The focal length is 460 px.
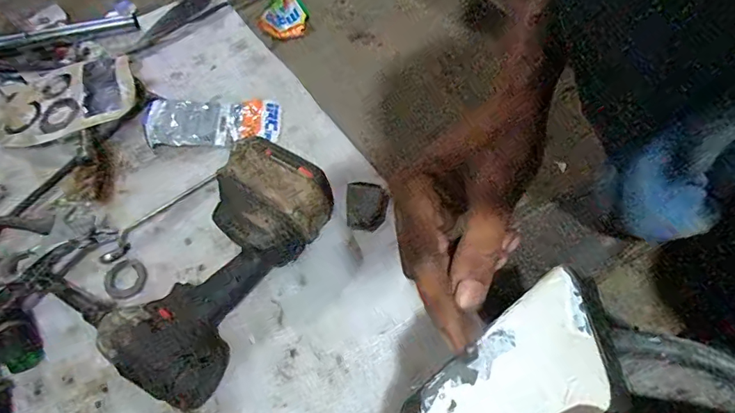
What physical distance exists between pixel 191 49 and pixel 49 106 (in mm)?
210

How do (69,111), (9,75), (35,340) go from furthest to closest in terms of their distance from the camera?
(9,75) > (69,111) > (35,340)

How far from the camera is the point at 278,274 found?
505 mm

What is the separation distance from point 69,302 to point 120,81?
1.060 feet

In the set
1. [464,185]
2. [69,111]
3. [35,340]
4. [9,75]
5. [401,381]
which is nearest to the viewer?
[464,185]

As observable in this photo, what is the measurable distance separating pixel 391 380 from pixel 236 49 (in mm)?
535

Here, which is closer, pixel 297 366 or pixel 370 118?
pixel 297 366

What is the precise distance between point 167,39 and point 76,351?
482mm

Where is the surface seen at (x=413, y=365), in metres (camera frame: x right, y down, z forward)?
(0.043, 0.152, 0.441)

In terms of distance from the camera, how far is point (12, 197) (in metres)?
0.58

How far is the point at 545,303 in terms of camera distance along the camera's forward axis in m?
0.24

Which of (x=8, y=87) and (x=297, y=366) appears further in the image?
(x=8, y=87)

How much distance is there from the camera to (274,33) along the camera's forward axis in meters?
0.72

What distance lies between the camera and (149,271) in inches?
20.56

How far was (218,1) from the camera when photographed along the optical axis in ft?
2.54

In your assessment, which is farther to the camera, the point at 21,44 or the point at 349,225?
the point at 21,44

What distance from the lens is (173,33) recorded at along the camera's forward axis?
729 mm

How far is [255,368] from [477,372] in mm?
296

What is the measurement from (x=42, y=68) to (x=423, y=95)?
1.889 feet

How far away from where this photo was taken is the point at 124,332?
43.7 centimetres

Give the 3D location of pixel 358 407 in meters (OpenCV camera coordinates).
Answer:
(-0.008, 0.187, 0.430)

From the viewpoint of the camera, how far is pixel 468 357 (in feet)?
0.78

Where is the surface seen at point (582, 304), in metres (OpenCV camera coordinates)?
(0.111, 0.051, 0.239)
